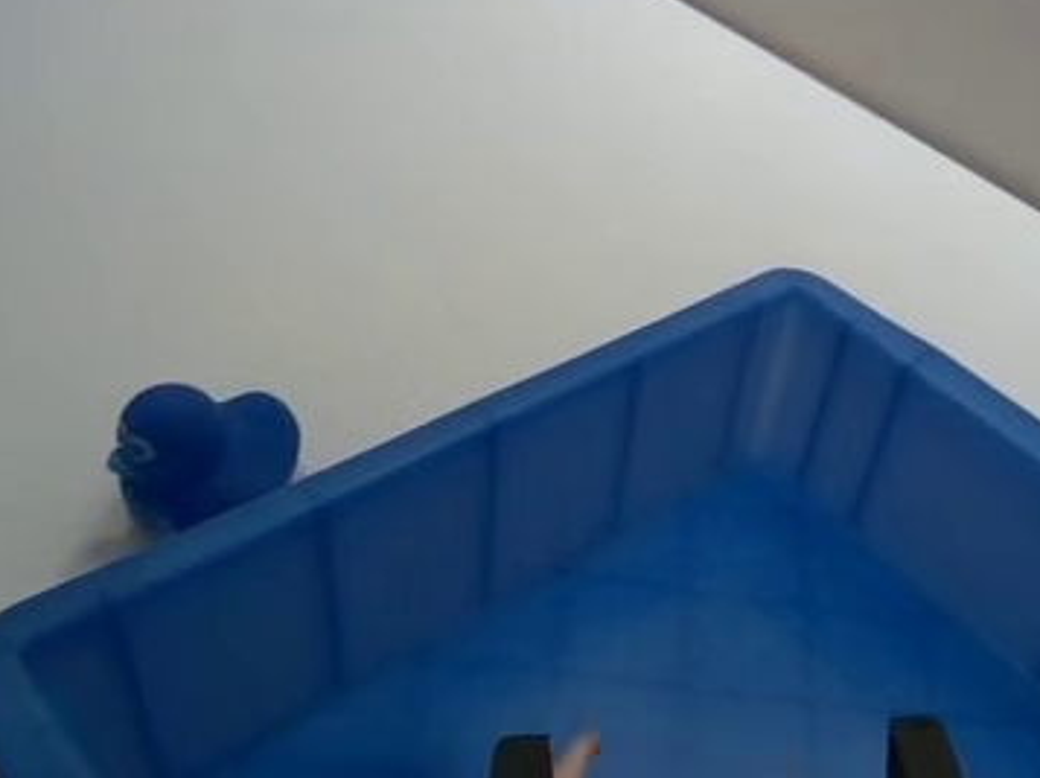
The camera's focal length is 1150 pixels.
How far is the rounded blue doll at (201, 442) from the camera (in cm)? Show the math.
Physical span ≈ 4.9 cm
Edge pixels: (117, 481), (284, 405)
Span in the image = sqrt((284 - 117)^2 + (481 - 405)^2) = 183 px
Depth = focal length * physical span / span in the image = 1150 * 4.9 / 183 = 30.8 cm
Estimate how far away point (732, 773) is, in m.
0.297
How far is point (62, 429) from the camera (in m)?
0.354
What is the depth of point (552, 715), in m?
0.300
